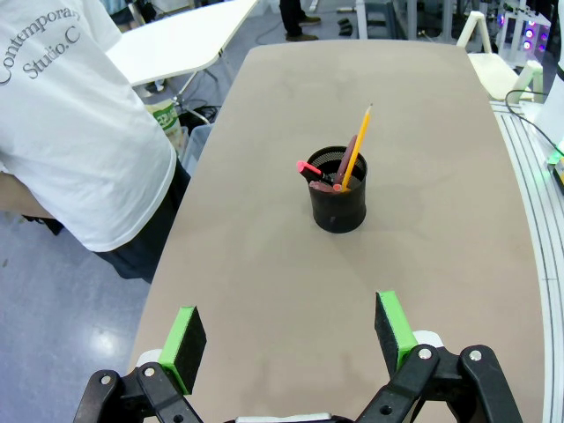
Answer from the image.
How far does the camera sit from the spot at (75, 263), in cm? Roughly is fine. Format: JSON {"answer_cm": 181}
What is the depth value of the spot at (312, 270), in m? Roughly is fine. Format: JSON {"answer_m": 0.45}
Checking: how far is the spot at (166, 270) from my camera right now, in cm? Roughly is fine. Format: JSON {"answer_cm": 50}
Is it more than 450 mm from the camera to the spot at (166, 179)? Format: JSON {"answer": true}
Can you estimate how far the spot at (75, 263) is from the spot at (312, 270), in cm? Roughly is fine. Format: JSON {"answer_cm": 199}
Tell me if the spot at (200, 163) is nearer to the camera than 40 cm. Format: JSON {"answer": false}
